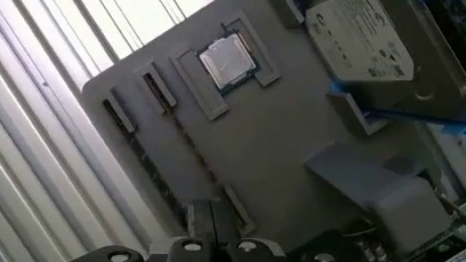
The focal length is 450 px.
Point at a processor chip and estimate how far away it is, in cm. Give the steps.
Pixel: (226, 60)
Opposite edges: (215, 40), (239, 81)
Apparent size = √((239 − 215)² + (81 − 40)²) = 48 px
True size ≈ 3.5 cm
Distance from the camera = focal length × true size / apparent size = 450 × 3.5 / 48 = 32.8 cm
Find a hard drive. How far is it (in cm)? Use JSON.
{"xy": [407, 57], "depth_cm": 23.3}
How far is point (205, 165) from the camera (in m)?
0.35
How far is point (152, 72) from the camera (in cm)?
32.4
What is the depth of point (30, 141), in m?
0.36
